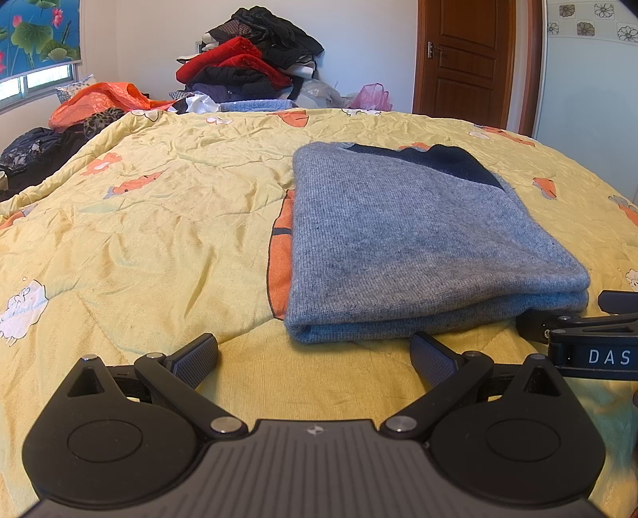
- What is the range offset of the orange plastic bag at (99,99) behind point (531,191)?
[A] 36 cm [B] 19 cm
- [A] 36 cm
- Range to point (361,59)?
[A] 192 cm [B] 376 cm
- [A] 192 cm
- Along the viewing direction, how far away is point (437,137)?
[A] 21 cm [B] 14 cm [C] 33 cm [D] 52 cm
- [D] 52 cm
- Compute the norm of the vector from the yellow quilt at (159,239) to the pink bag at (371,95).
[A] 205 cm [B] 132 cm
- [A] 205 cm
- What is the distance between the camera and the yellow quilt at (159,239)?
[A] 85 cm [B] 43 cm [C] 22 cm [D] 11 cm
- [C] 22 cm
